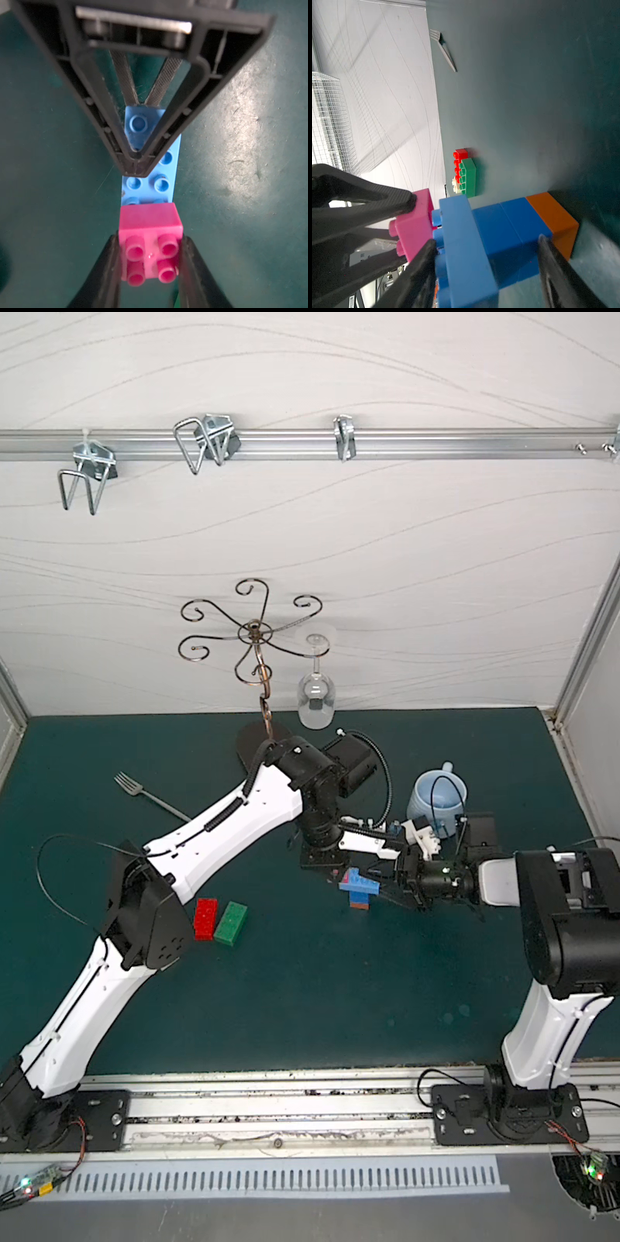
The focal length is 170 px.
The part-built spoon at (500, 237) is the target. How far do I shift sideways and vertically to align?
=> 0.010 metres right / 0.009 metres up
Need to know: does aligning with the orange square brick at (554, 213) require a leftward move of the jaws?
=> nope
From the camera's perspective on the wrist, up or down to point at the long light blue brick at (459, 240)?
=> up
